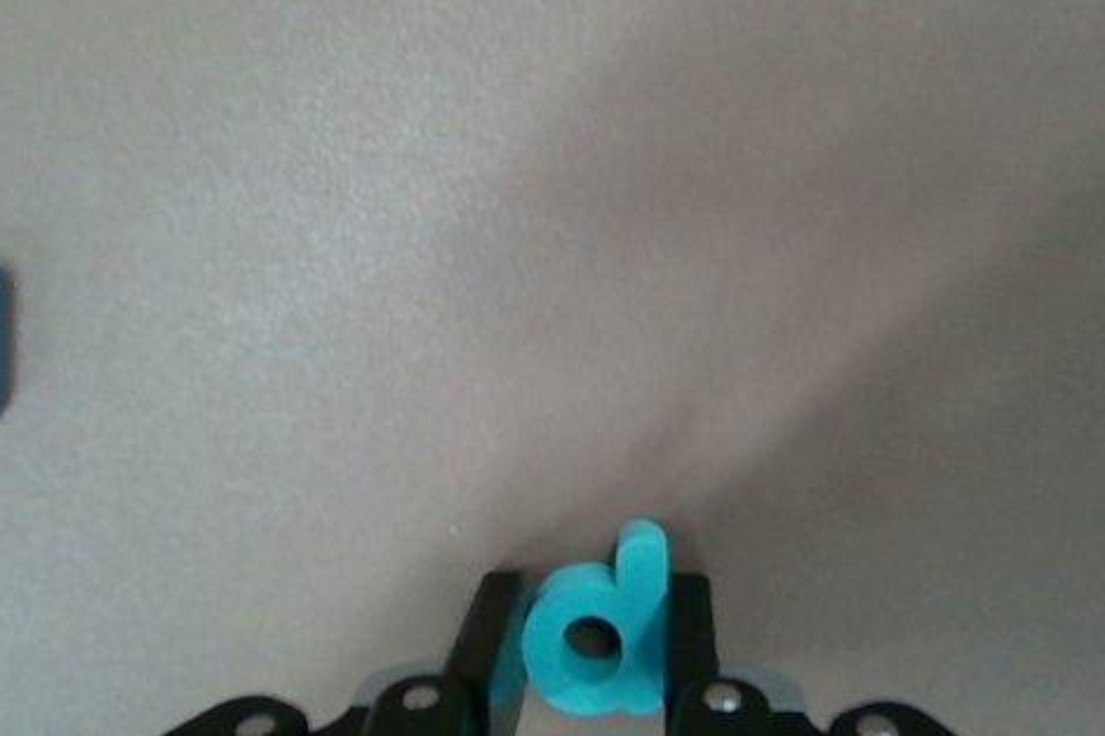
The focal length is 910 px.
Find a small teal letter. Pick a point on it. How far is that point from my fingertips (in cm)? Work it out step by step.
Where the fingertips would meet: at (599, 631), depth ~ 16.4 cm
Small teal letter: at (624, 596), depth ~ 14.7 cm
Ahead = object depth - fingertip depth = 14.7 - 16.4 = -1.7 cm
Right of the fingertips ~ 0.5 cm
Down from the fingertips ~ -1.2 cm
Distance = sqrt(ahead**2 + right**2 + down**2) = sqrt((-1.7)**2 + 0.5**2 + (-1.2)**2) = 2.1 cm
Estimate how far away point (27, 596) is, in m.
0.162
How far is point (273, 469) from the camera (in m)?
0.157
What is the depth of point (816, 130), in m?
0.145
